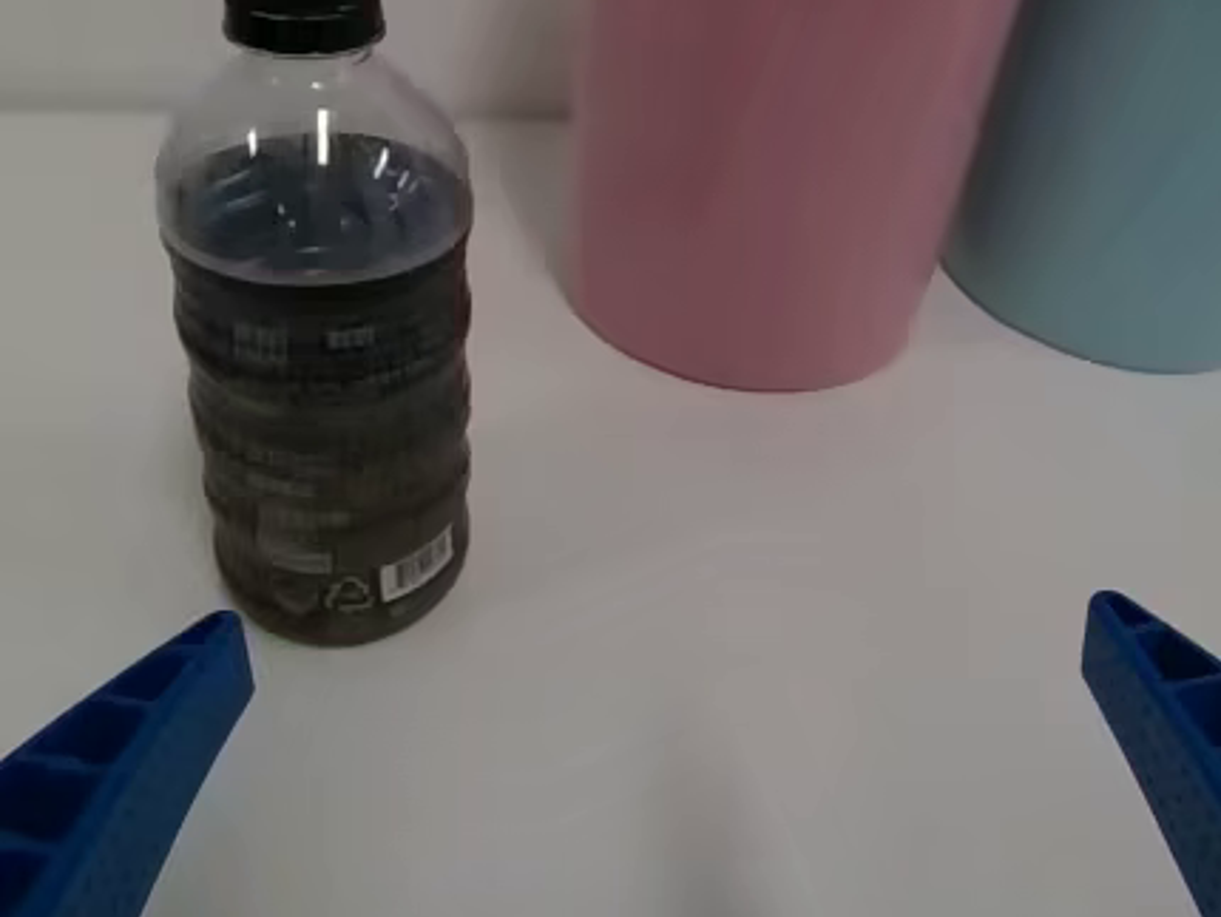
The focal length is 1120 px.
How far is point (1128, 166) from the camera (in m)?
0.42
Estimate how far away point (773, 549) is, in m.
0.35
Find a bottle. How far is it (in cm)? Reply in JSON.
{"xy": [319, 296], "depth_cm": 23.4}
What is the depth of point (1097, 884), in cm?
26.0
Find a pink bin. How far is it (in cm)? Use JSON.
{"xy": [799, 15], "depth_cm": 33.8}
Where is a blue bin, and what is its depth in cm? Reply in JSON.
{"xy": [1202, 46], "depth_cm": 39.0}
